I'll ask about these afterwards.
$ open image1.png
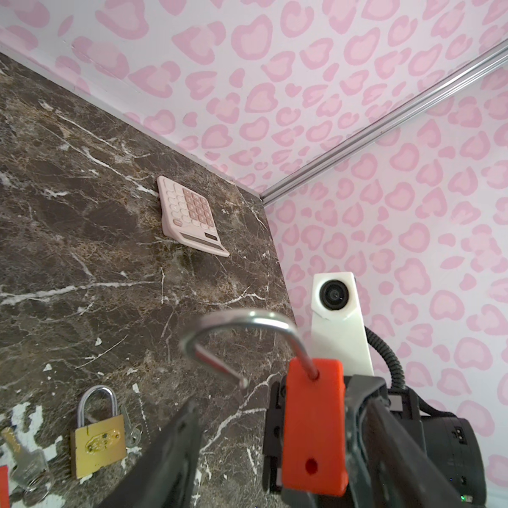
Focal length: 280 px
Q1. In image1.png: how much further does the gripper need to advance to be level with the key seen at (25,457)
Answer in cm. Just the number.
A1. 8.4

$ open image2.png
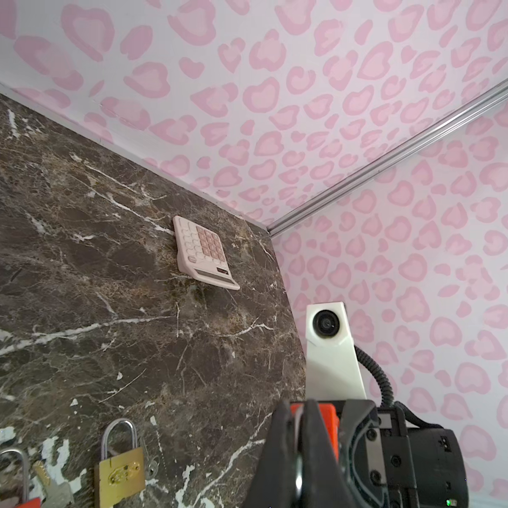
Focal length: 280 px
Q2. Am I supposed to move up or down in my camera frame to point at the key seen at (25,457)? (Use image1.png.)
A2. down

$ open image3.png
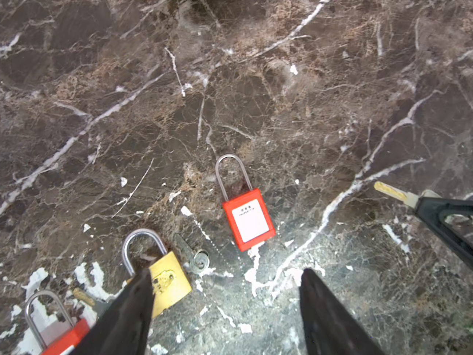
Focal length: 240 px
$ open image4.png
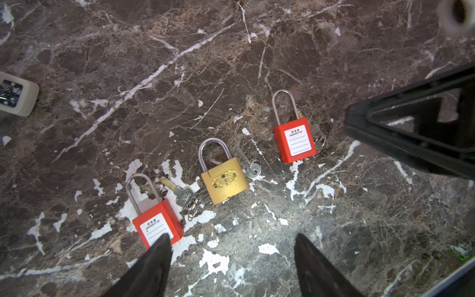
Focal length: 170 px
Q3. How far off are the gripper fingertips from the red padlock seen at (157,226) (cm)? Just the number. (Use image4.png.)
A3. 12.7

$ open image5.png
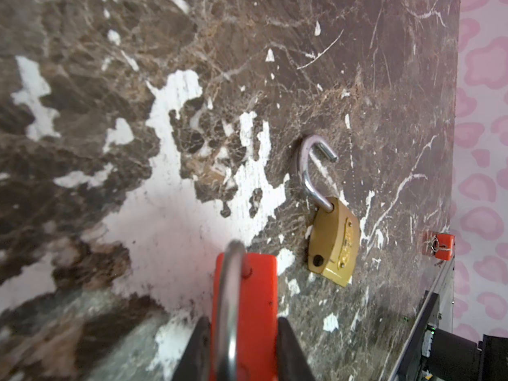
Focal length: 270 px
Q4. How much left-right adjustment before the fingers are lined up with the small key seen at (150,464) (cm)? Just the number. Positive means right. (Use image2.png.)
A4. -16.7

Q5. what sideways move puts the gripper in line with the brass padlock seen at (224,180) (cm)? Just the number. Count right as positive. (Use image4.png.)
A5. -0.6

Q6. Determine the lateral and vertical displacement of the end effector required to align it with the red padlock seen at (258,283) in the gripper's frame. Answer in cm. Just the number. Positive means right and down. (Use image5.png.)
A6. [0.6, -1.9]

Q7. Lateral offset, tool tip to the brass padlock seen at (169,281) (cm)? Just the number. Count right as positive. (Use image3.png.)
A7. -4.8

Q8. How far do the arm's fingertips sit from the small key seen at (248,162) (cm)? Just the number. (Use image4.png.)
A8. 13.0

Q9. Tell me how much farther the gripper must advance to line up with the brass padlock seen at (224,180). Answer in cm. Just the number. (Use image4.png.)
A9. 10.0

